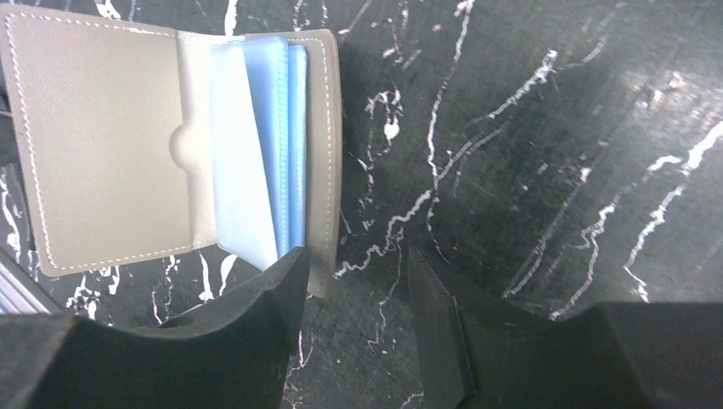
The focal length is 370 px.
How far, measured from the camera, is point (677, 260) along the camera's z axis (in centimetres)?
11.2

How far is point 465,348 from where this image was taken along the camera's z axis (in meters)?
0.069

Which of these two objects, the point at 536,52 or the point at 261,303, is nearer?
the point at 261,303

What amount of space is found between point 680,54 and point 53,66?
0.203 metres

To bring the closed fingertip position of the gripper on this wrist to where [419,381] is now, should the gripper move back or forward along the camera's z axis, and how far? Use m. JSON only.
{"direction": "forward", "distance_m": 0.019}

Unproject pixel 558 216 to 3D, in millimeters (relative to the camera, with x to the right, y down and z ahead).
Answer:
(67, 3, 125)

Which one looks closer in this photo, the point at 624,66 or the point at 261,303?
the point at 261,303

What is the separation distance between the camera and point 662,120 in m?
0.106

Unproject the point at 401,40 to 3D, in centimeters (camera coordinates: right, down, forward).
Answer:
(1.4, -6.2, 13.5)

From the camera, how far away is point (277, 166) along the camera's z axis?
0.138 meters

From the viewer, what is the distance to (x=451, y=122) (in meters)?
0.134

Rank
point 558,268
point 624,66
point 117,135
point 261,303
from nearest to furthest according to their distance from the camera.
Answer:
1. point 261,303
2. point 624,66
3. point 558,268
4. point 117,135

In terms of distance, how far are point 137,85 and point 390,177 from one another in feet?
0.367

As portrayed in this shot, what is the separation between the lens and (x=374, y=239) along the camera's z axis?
16.1 centimetres

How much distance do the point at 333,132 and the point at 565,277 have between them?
3.84 inches

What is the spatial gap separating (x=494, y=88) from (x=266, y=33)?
0.099 metres

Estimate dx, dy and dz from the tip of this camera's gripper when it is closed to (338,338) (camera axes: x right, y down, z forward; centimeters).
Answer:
(-1.0, 4.7, 3.7)

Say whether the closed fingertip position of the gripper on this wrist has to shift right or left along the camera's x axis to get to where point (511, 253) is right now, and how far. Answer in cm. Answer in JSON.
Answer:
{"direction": "right", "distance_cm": 5.7}

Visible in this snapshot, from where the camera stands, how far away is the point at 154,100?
0.157 metres

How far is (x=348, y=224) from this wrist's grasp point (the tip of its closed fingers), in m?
0.021

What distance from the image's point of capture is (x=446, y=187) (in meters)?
0.141

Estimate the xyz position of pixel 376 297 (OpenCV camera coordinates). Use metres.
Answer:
(0.006, 0.041, 0.169)

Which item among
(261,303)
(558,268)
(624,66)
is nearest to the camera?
(261,303)

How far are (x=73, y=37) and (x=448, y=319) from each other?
0.162 m

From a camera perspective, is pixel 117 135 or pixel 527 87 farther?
pixel 117 135

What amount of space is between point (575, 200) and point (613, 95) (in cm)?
3.4

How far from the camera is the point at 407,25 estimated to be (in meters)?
0.132
